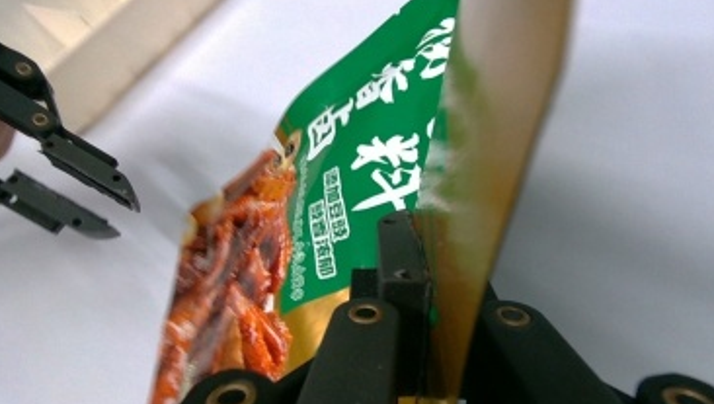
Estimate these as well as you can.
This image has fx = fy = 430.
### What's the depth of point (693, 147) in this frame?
0.151 metres

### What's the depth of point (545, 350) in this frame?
0.062 metres

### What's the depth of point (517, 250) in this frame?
0.156 metres

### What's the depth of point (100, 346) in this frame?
0.212 metres

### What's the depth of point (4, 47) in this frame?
0.183 metres

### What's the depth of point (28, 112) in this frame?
0.177 metres

